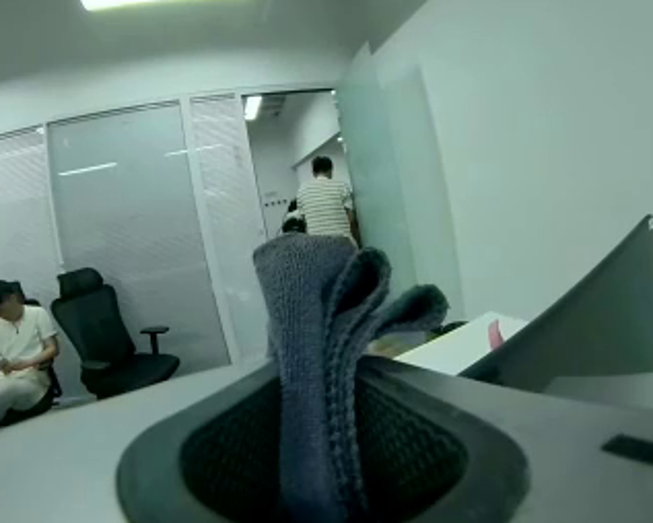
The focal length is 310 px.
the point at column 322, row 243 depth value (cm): 11
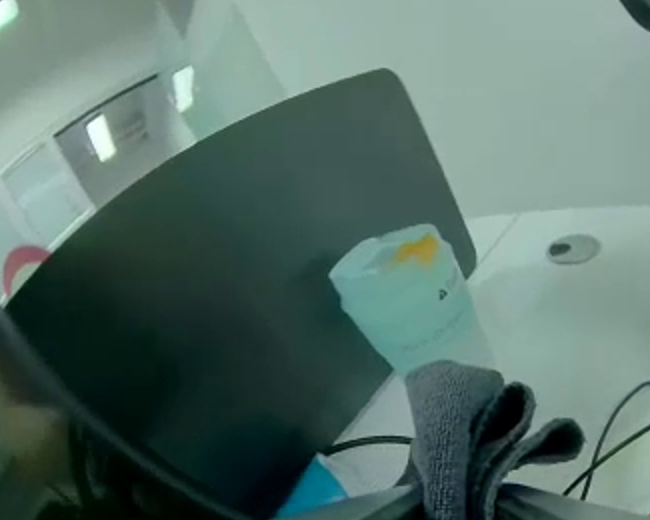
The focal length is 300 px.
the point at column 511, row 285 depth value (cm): 30
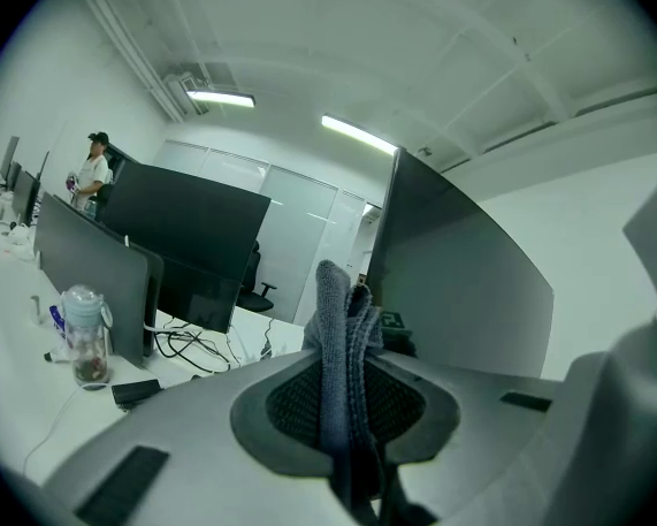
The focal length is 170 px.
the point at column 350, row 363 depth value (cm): 8
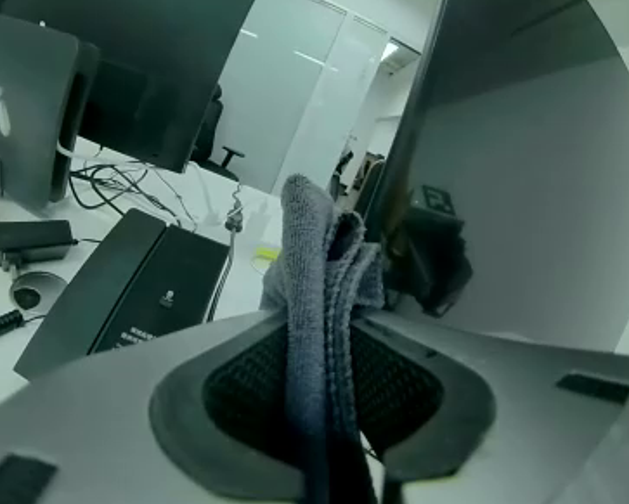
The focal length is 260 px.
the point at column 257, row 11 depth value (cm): 176
